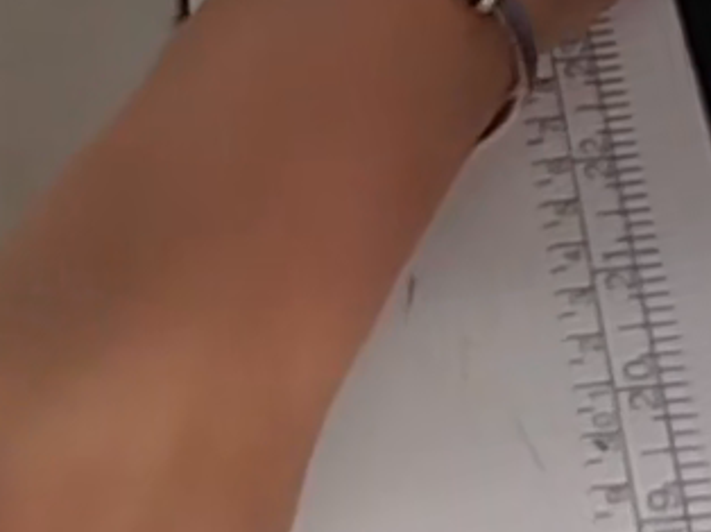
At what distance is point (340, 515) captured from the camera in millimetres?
260

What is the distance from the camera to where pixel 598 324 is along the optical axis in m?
0.276

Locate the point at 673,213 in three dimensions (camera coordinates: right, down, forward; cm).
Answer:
(6.6, -1.1, 28.5)

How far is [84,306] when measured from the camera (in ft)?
0.663

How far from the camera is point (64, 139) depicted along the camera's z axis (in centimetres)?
30.5

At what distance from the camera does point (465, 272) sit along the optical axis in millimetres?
282

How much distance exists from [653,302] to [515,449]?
0.042m

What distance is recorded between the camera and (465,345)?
27.3 cm

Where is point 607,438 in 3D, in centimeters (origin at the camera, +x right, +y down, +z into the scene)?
(4.8, 3.3, 26.6)

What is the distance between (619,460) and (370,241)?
0.074 meters

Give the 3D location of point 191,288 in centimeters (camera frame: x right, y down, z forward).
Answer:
(-2.5, 0.3, 20.6)

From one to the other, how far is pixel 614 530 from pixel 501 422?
1.13 inches

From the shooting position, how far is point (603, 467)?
26.4 cm

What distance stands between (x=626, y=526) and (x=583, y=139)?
82mm

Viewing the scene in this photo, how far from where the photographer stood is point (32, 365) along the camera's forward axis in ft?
0.640

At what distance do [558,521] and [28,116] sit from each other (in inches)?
5.73

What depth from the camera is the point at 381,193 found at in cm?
22.7
